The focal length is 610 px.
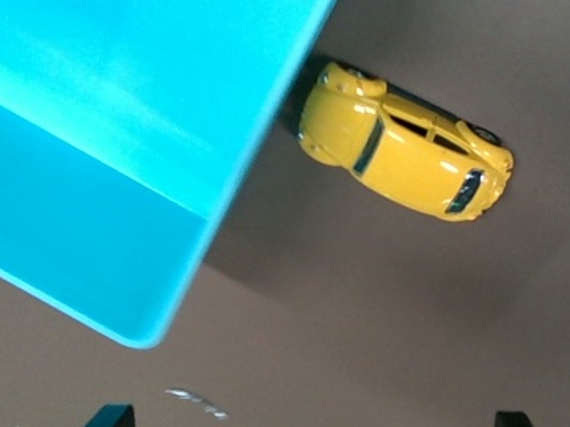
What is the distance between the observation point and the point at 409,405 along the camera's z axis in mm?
383

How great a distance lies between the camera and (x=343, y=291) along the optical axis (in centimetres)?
35.7

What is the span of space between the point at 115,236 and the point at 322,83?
13.0 centimetres

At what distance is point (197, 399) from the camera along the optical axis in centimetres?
42.6

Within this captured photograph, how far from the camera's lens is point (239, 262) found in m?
0.366

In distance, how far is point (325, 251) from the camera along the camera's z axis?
0.348 metres

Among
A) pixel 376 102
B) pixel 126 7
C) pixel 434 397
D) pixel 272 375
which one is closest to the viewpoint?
pixel 376 102

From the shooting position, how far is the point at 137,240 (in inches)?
12.71

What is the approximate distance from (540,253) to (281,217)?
143 millimetres

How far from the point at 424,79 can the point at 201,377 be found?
0.248m

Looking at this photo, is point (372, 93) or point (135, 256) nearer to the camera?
point (372, 93)

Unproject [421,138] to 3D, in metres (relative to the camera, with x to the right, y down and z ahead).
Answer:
(0.062, -0.034, 0.272)

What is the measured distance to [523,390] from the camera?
1.164 ft

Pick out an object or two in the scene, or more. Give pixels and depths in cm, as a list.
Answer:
- bin (82, 36): 32.6 cm
- car (407, 145): 27.4 cm

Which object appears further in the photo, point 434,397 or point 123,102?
point 434,397

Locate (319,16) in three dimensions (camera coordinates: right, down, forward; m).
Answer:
(0.012, -0.066, 0.203)

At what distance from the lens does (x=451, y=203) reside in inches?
11.11

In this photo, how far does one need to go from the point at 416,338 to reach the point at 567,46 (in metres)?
0.185
